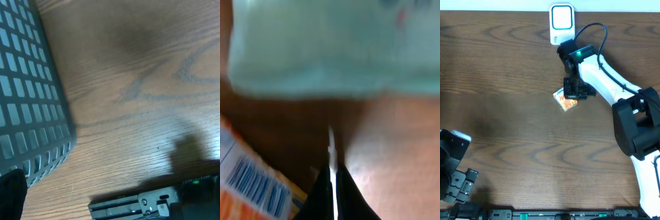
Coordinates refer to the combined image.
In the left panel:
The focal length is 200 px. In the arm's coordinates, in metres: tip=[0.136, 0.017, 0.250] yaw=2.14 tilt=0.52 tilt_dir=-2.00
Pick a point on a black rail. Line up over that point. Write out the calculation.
Black rail: at (114, 208)
Spot straight below the gripper: (162, 126)
Offset right in the picture: about -0.081 m
Offset up in the picture: about -0.151 m
Picture right, in the arm's axes = (cos(yaw), sin(yaw)) = (cos(2.14), sin(2.14)) = (-0.539, 0.842)
Picture up, in the arm's axes = (-sin(yaw), cos(yaw)) = (-0.842, -0.539)
Move = offset right * picture right + offset up * picture up = -0.081 * (-0.539, 0.842) + (-0.151) * (-0.842, -0.539) = (0.171, 0.013) m
Goal = tip + move = (0.136, 0.017) + (0.171, 0.013) = (0.307, 0.030) m
Distance to move = sqrt(0.171^2 + 0.013^2) = 0.171 m
Lined up before the move (within 0.02 m)? 0.171 >= 0.02, so no
